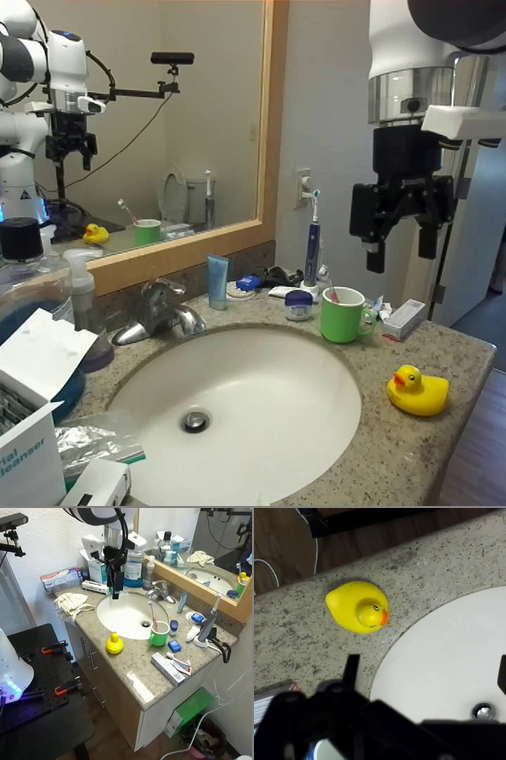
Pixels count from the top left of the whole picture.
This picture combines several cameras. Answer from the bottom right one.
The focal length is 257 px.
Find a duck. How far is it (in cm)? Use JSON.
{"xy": [346, 607], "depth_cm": 35.2}
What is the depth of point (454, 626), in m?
0.401
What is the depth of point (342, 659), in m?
0.401
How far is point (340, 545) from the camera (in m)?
1.230
